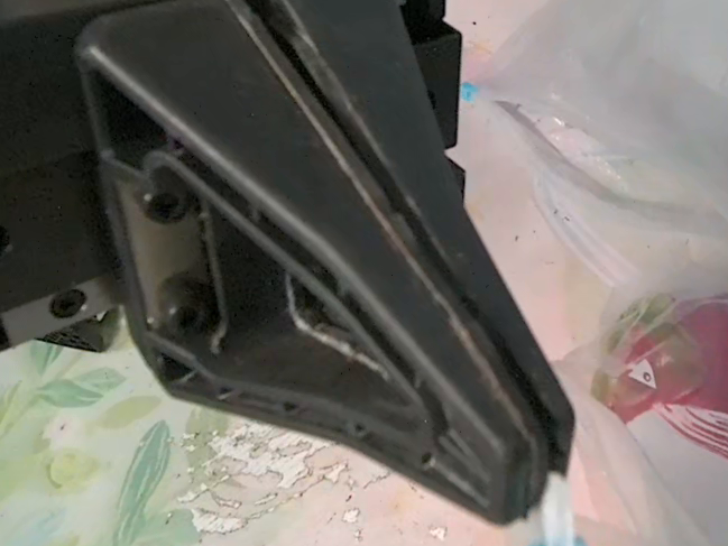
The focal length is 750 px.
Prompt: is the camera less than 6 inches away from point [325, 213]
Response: yes

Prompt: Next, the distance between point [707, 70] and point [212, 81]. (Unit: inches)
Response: around 17.5 inches

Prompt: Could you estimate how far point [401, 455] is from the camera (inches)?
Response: around 4.7 inches

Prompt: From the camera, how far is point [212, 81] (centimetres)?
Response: around 10.6 centimetres

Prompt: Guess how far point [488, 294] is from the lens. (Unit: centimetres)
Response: around 10.3 centimetres

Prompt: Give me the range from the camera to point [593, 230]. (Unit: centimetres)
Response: around 44.3 centimetres

